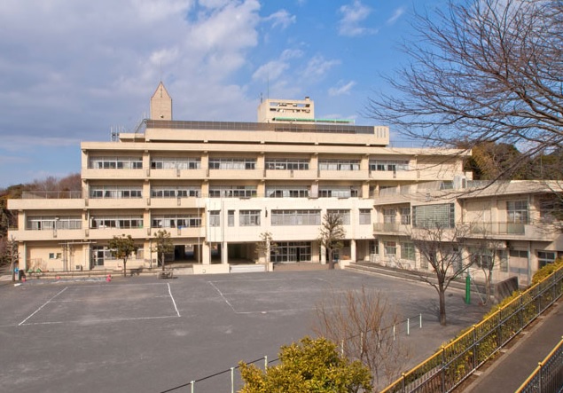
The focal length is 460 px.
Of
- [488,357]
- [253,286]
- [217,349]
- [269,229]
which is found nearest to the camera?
[488,357]

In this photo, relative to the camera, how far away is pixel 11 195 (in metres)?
58.8

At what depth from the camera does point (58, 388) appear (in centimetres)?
1176

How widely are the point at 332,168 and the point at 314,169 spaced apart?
270 centimetres

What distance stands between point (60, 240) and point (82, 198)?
423 centimetres

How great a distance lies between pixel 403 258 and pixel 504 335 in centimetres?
2696

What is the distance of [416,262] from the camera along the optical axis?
34781 millimetres

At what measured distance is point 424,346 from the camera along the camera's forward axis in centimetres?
1462

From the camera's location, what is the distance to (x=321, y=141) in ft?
157

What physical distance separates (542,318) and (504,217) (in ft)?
55.2

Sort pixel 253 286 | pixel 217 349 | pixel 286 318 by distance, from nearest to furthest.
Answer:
1. pixel 217 349
2. pixel 286 318
3. pixel 253 286

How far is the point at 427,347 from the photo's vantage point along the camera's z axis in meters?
14.5

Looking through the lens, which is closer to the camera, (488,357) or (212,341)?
(488,357)

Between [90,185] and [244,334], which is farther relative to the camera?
[90,185]

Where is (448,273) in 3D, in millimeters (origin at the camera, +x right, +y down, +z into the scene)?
(11123, 5147, 30844)

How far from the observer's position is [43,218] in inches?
1599

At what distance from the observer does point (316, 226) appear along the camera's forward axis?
136ft

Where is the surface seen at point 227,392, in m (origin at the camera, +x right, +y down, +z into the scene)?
(-1.32, 4.80, 11.31)

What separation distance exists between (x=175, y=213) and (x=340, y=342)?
3470cm

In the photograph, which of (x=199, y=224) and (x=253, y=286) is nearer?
(x=253, y=286)

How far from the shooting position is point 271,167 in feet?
149

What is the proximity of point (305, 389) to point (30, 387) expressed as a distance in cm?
922

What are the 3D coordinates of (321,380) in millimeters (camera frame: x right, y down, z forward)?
(543, 2497, 6289)
